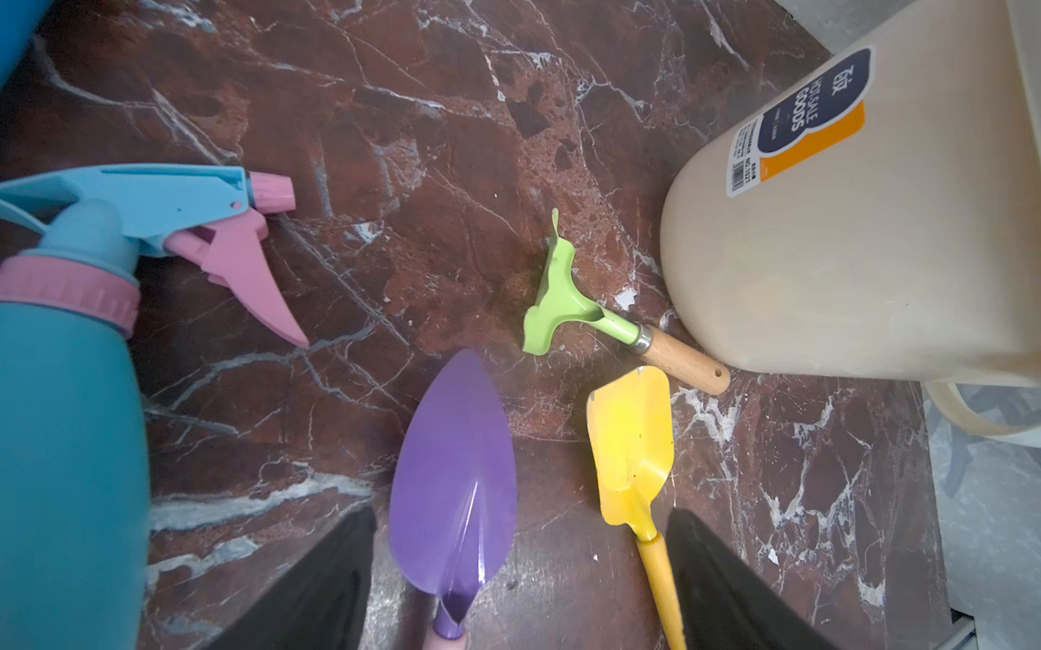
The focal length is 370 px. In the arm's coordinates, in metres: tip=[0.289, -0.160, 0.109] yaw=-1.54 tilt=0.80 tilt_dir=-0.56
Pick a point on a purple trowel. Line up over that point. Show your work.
Purple trowel: at (450, 478)
Where the gripper would land: (434, 472)
Error right in the picture ≈ 0.007 m
Error up in the picture ≈ -0.002 m
Picture right, in the arm's axes = (cos(yaw), sin(yaw)) = (cos(-1.54), sin(-1.54)) = (0.031, -1.000)
Picture up, in the arm's axes = (-sin(yaw), cos(yaw)) = (1.000, 0.031)
Move = error right · picture right + error up · picture up = 0.007 · (0.031, -1.000) + (-0.002) · (1.000, 0.031) = (-0.002, -0.007) m
New position = tip + move = (0.289, -0.160) + (-0.002, -0.007) = (0.287, -0.167) m
Length of the move = √((-0.002)² + (-0.007)²) = 0.007 m
Lined up before the move (within 0.02 m)? 0.007 < 0.02, so yes
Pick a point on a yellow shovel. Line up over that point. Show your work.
Yellow shovel: at (630, 439)
Where the gripper would land: (434, 472)
Error right in the picture ≈ 0.134 m
Error up in the picture ≈ 0.004 m
Picture right, in the arm's axes = (cos(yaw), sin(yaw)) = (cos(-1.54), sin(-1.54)) = (0.031, -1.000)
Picture up, in the arm's axes = (-sin(yaw), cos(yaw)) = (1.000, 0.031)
Move = error right · picture right + error up · picture up = 0.134 · (0.031, -1.000) + 0.004 · (1.000, 0.031) = (0.008, -0.134) m
New position = tip + move = (0.289, -0.160) + (0.008, -0.134) = (0.297, -0.294) m
Length of the move = √(0.008² + (-0.134)²) = 0.134 m
Lined up before the move (within 0.02 m)? 0.134 ≥ 0.02, so no
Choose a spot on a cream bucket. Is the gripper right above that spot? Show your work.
Cream bucket: at (844, 264)
Where the gripper would land: (434, 472)
Error right in the picture ≈ 0.164 m
Error up in the picture ≈ 0.087 m
Picture right, in the arm's axes = (cos(yaw), sin(yaw)) = (cos(-1.54), sin(-1.54)) = (0.031, -1.000)
Picture up, in the arm's axes = (-sin(yaw), cos(yaw)) = (1.000, 0.031)
Move = error right · picture right + error up · picture up = 0.164 · (0.031, -1.000) + 0.087 · (1.000, 0.031) = (0.092, -0.161) m
New position = tip + move = (0.289, -0.160) + (0.092, -0.161) = (0.381, -0.321) m
Length of the move = √(0.092² + (-0.161)²) = 0.185 m
Lined up (within 0.02 m)? 0.185 ≥ 0.02, so no
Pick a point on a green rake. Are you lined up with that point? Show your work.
Green rake: at (558, 292)
Where the gripper would land: (434, 472)
Error right in the picture ≈ 0.076 m
Error up in the picture ≈ 0.087 m
Picture right, in the arm's axes = (cos(yaw), sin(yaw)) = (cos(-1.54), sin(-1.54)) = (0.031, -1.000)
Picture up, in the arm's axes = (-sin(yaw), cos(yaw)) = (1.000, 0.031)
Move = error right · picture right + error up · picture up = 0.076 · (0.031, -1.000) + 0.087 · (1.000, 0.031) = (0.089, -0.073) m
New position = tip + move = (0.289, -0.160) + (0.089, -0.073) = (0.378, -0.233) m
Length of the move = √(0.089² + (-0.073)²) = 0.115 m
Lined up (within 0.02 m)? 0.115 ≥ 0.02, so no
